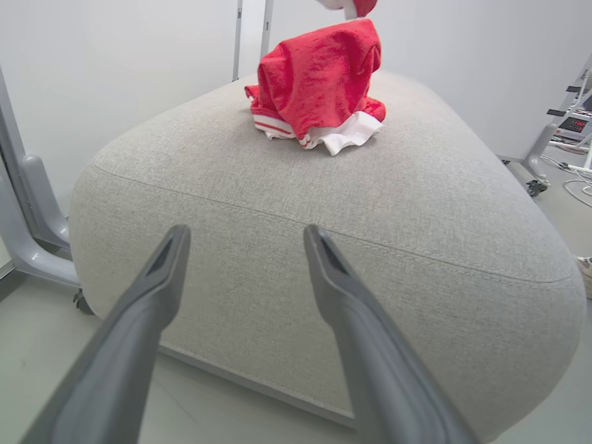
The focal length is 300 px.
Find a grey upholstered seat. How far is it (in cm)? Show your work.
Position in the image: (294, 185)
Opposite edges: (105, 146), (581, 331)
Span in the image = √((581 - 105)² + (331 - 146)²) = 511 px
Physical span ≈ 50.1 cm
Depth = focal length · physical span / span in the image = 300 · 50.1 / 511 = 29.4 cm
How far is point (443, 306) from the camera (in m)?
0.237
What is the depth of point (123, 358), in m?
0.061
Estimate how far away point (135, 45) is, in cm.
71.1
